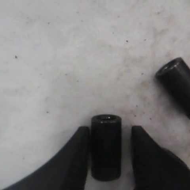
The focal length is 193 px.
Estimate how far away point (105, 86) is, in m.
0.12
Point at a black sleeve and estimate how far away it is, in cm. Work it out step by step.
Pixel: (106, 152)
Opposite edges: (106, 114), (106, 181)
Size in the image = 181 - 114 = 67 px
True size ≈ 3.6 cm
Distance = focal length · true size / size in the image = 193 · 3.6 / 67 = 10.4 cm
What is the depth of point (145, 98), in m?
0.12
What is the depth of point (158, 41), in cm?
11.8
